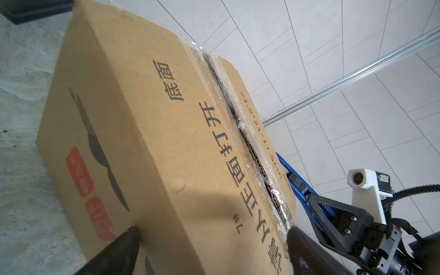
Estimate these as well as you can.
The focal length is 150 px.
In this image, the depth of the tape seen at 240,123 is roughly 17 centimetres.
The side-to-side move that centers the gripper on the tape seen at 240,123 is 3 centimetres right.
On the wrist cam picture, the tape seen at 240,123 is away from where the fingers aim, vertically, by 3 centimetres up.
